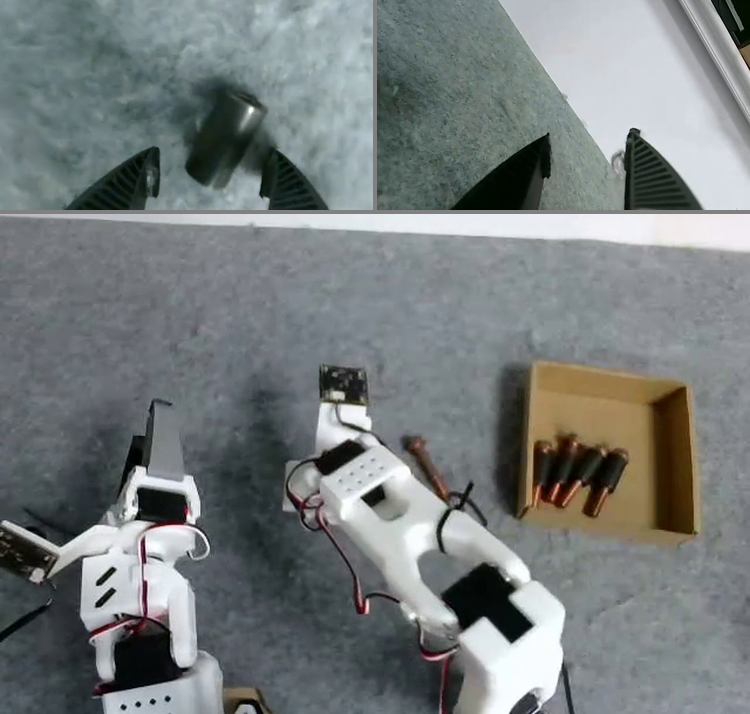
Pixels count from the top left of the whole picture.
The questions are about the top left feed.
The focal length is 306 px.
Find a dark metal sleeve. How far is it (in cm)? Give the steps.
Pixel: (223, 138)
Edge pixels: (202, 126), (247, 150)
Size in pixels = √((247 - 202)² + (150 - 126)²) = 51 px
Actual size ≈ 1.9 cm
Distance from the camera = focal length · actual size / size in pixels = 306 · 1.9 / 51 = 11.4 cm
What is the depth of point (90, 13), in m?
0.12
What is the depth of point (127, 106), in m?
0.13
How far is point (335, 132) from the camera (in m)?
0.11
